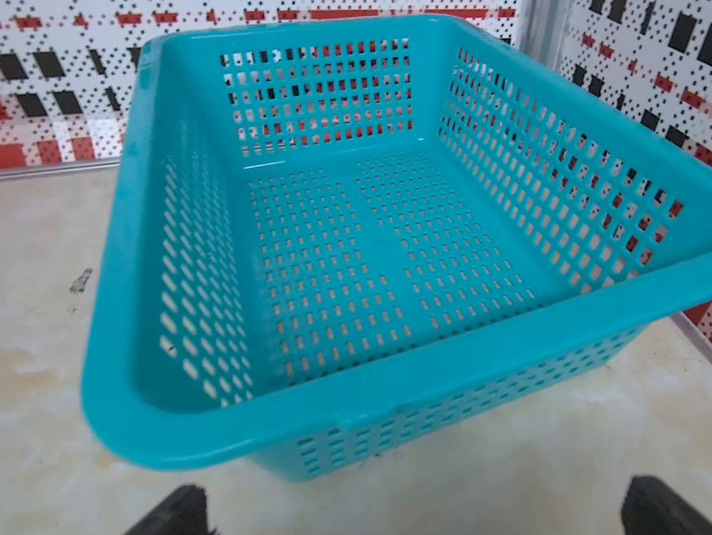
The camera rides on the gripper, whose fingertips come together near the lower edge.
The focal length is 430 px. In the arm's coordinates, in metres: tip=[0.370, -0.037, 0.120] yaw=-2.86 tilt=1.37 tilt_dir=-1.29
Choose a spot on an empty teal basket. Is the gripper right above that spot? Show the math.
Empty teal basket: at (257, 426)
Where the gripper would land: below the image
Offset right in the image ≈ -0.041 m
Offset up in the image ≈ 0.024 m
Image right, in the arm's axes = (cos(yaw), sin(yaw)) = (cos(-2.86), sin(-2.86)) = (-0.961, -0.278)
Image up, in the arm's axes = (-sin(yaw), cos(yaw)) = (0.278, -0.961)
Move = offset right × image right + offset up × image up = -0.041 × (-0.961, -0.278) + 0.024 × (0.278, -0.961) = (0.046, -0.012) m
New position = tip + move = (0.370, -0.037) + (0.046, -0.012) = (0.416, -0.049) m
Distance to move = √(0.046² + (-0.012)²) = 0.048 m
Lined up (within 0.02 m)? 0.048 ≥ 0.02, so no
